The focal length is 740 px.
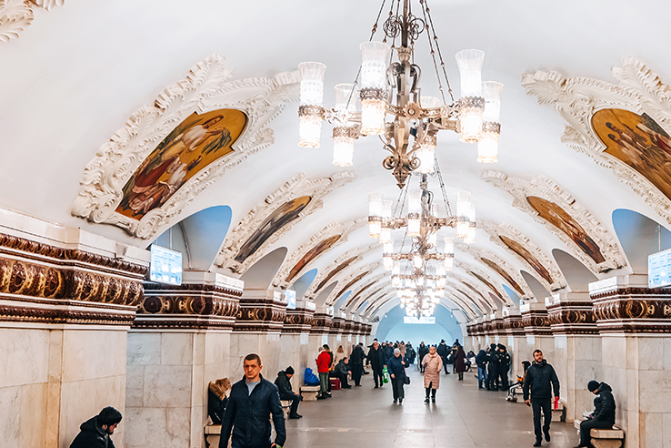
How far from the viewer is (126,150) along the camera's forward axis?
662 cm

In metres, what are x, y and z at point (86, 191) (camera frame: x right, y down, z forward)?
(-2.16, -0.28, 6.61)

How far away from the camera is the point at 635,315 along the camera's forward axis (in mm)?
10285

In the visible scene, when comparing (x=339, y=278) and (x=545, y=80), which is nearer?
(x=545, y=80)

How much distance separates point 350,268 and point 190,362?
1257cm

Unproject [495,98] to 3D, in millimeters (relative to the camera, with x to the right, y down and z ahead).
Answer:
(1087, -848, 4991)

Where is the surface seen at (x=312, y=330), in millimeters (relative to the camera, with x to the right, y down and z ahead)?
(-686, 3195, 22141)

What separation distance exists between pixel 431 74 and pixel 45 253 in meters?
4.01

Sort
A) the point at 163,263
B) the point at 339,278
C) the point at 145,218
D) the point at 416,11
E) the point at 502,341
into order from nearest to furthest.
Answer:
the point at 416,11 < the point at 145,218 < the point at 163,263 < the point at 339,278 < the point at 502,341

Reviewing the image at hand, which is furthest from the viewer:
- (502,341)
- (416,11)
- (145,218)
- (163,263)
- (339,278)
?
(502,341)

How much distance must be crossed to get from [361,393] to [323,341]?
3116 mm

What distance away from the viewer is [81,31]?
5036mm

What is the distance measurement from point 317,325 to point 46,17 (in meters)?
18.7

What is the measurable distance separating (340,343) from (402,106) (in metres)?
24.0

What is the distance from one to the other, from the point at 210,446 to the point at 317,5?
7162 millimetres

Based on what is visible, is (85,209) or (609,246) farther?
(609,246)

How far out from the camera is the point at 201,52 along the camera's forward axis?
6056mm

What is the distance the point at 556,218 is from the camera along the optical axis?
37.7 feet

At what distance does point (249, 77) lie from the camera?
676 cm

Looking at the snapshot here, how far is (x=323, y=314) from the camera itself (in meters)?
23.3

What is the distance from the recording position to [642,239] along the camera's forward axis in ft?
34.4

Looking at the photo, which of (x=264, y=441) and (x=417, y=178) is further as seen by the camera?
(x=417, y=178)

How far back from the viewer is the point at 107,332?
7.37m
